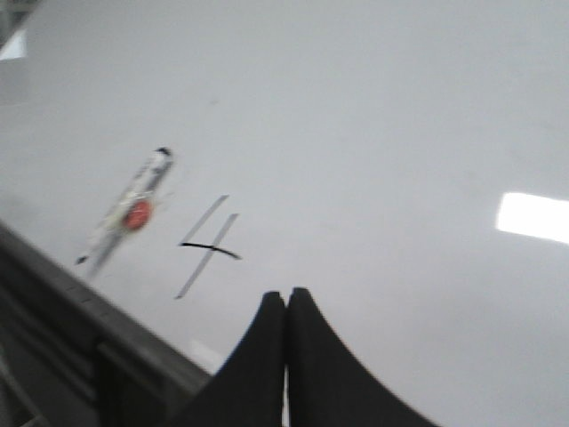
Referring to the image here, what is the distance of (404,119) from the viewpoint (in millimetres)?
341

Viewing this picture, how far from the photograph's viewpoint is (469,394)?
9.60 inches

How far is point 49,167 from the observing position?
558 mm

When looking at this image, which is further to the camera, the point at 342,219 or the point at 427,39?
the point at 427,39

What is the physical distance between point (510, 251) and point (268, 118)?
0.24 metres

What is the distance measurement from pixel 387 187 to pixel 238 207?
13.2 cm

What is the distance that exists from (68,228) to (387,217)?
0.35 metres

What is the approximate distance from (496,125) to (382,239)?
0.11m

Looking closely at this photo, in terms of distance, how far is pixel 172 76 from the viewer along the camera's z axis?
1.714ft

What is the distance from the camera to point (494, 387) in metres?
0.24

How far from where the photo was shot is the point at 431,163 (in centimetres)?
31.5

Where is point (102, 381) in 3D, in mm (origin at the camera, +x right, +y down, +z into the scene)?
(-181, 172, 428)

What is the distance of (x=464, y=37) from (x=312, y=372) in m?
0.34

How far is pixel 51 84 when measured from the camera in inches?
26.15

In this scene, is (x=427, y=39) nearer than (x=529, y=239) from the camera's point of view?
No

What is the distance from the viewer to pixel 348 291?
0.30 m

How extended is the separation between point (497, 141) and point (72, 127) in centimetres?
51.3

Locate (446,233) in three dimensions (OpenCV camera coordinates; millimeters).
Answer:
(105, 19, 288)

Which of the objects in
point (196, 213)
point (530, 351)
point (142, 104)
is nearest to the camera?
point (530, 351)

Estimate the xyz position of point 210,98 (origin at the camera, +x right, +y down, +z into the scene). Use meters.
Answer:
(-0.084, -0.114, 0.469)

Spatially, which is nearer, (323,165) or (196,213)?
(323,165)

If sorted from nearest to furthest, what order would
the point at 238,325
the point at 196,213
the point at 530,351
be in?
the point at 530,351, the point at 238,325, the point at 196,213

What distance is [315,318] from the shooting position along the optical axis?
9.5cm
